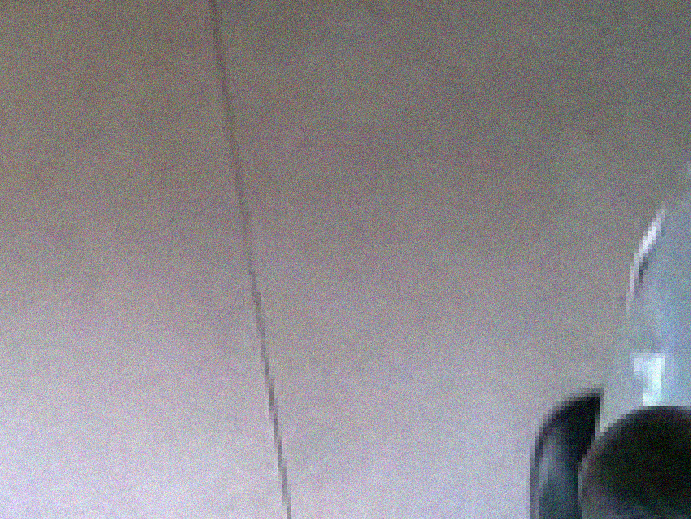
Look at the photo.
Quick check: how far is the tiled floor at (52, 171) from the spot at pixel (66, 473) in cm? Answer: 17.7
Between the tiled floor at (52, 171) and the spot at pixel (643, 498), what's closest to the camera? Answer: spot at pixel (643, 498)
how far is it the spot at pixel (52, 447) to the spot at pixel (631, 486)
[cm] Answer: 51.8
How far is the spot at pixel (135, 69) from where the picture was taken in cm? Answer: 57.8
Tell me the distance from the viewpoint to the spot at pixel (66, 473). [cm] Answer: 56.5
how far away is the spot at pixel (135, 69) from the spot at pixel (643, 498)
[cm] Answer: 52.3
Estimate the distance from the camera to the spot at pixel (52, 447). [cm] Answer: 56.6
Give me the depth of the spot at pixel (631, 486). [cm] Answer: 9.6
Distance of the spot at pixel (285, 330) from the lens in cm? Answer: 56.3
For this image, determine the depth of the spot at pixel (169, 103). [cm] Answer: 57.6
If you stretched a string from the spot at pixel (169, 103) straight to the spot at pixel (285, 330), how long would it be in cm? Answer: 14.6
